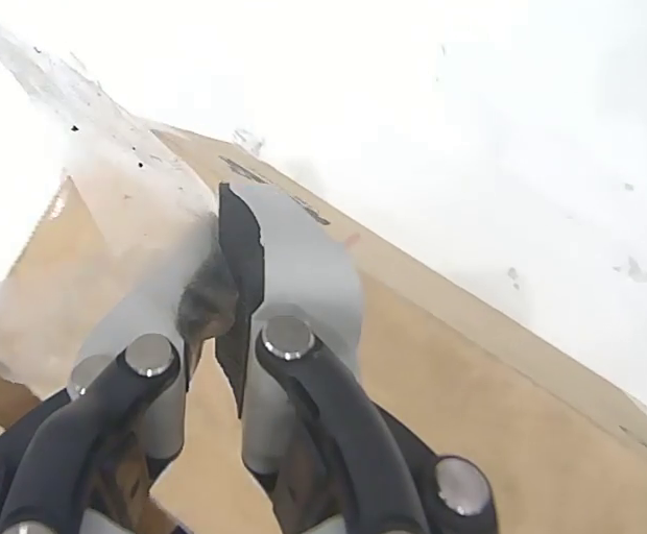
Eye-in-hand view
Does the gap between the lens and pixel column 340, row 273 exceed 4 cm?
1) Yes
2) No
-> 1
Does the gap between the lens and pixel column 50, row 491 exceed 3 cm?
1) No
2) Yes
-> 2
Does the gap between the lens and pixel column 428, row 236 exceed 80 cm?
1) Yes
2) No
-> 2
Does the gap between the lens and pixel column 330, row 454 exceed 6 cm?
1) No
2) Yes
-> 2
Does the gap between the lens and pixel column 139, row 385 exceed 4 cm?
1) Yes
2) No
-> 1
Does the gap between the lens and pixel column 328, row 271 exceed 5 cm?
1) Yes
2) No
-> 1
